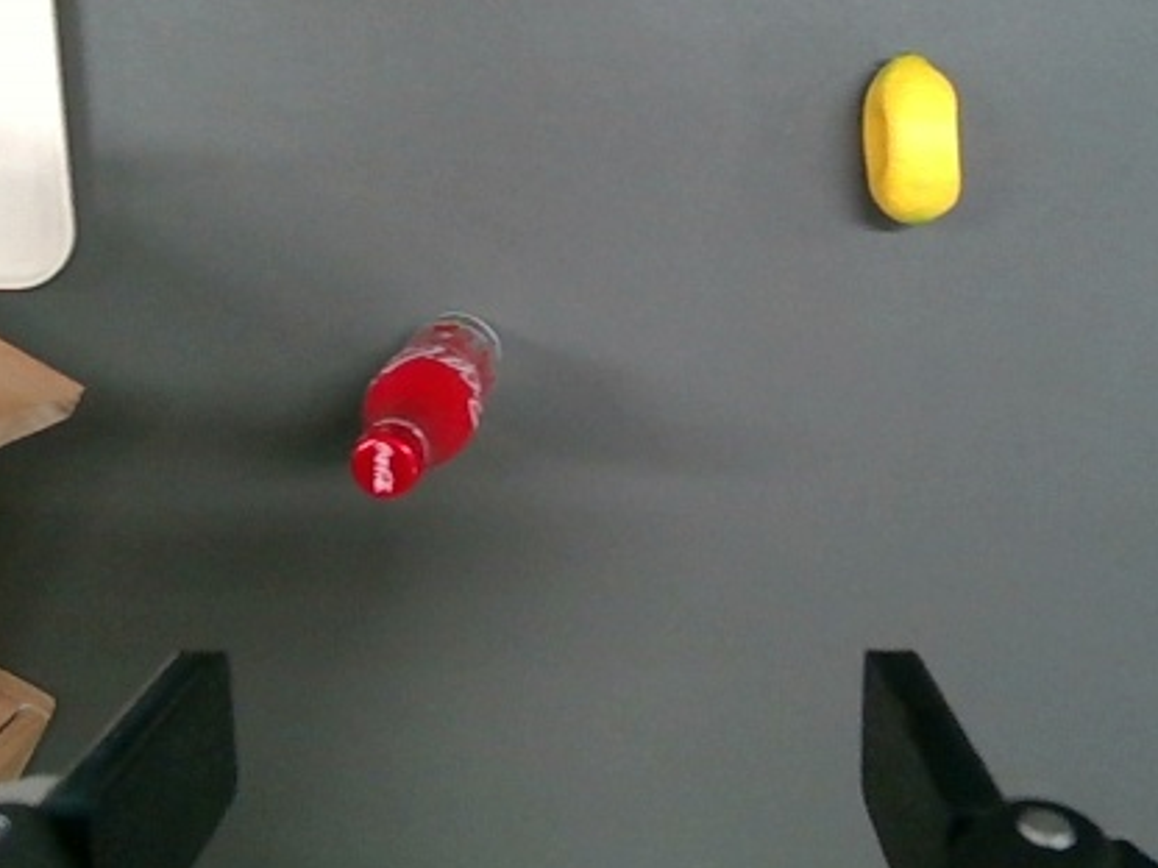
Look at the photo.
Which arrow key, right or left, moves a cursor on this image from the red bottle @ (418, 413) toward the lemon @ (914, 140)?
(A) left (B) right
B
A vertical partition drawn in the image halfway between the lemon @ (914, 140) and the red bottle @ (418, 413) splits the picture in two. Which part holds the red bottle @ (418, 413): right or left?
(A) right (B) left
B
